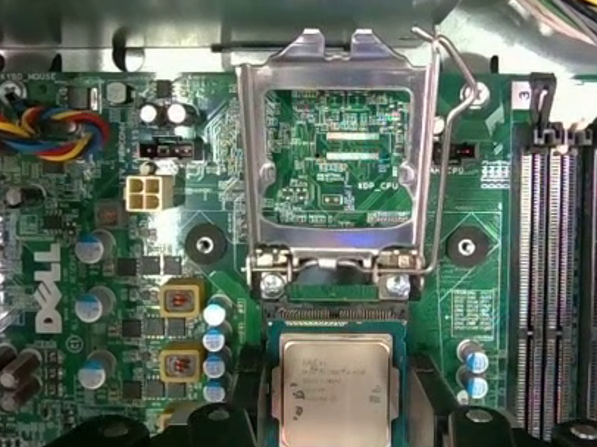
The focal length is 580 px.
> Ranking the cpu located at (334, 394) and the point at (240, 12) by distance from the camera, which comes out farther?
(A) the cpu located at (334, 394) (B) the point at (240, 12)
A
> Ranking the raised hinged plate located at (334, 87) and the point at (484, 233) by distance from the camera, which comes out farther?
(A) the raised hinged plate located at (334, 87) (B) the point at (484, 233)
B
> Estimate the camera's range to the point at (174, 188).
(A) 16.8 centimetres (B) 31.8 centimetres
A
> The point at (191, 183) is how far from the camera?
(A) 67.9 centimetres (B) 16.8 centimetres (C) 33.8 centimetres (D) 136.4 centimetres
B
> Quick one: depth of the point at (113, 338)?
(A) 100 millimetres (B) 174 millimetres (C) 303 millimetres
B
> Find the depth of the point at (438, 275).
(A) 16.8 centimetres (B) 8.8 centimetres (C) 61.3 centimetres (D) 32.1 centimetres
A
